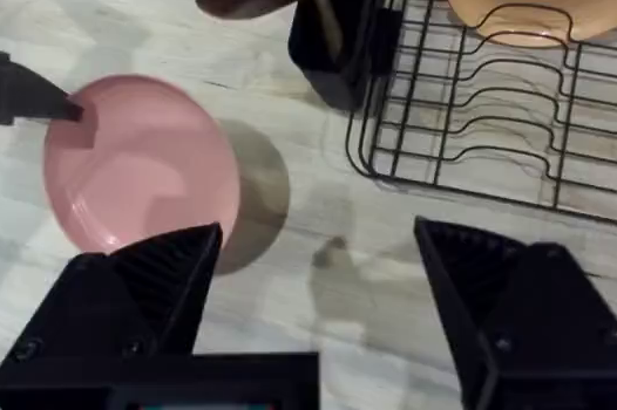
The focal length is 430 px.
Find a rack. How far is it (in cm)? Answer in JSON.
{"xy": [537, 128], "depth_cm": 42.1}
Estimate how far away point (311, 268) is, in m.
0.43
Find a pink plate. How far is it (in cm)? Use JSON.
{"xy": [141, 176], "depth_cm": 38.1}
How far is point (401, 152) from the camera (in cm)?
43.2
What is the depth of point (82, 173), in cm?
37.9
